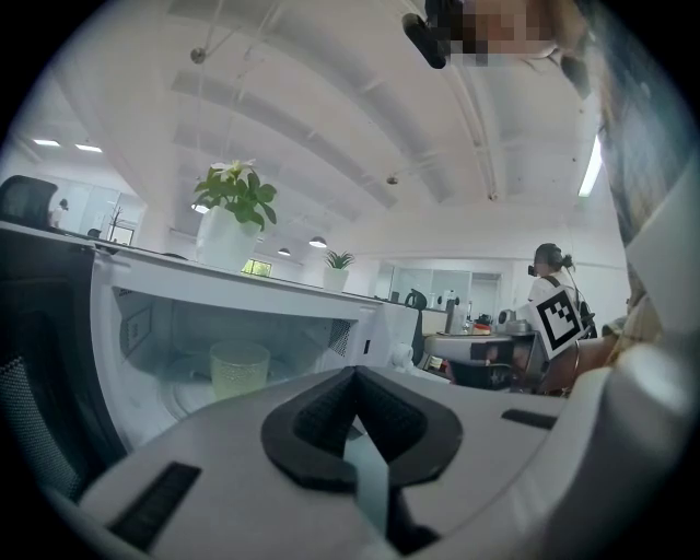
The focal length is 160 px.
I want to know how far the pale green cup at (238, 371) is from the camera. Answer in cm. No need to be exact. 15
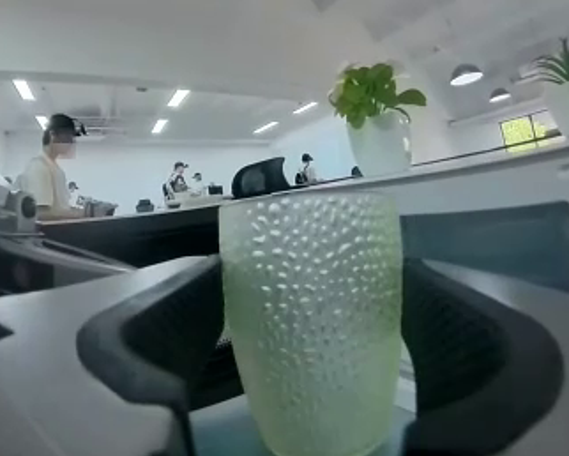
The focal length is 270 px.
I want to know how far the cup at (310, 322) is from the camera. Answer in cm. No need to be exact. 9
